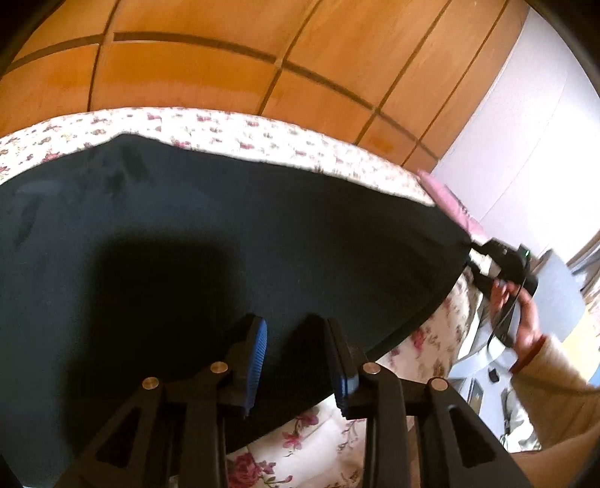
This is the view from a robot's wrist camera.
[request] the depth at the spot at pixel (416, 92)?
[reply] 571 millimetres
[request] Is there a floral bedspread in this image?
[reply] Yep
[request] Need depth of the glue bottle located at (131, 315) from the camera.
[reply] Glue bottle not found
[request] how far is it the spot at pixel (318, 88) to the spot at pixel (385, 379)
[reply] 626 millimetres
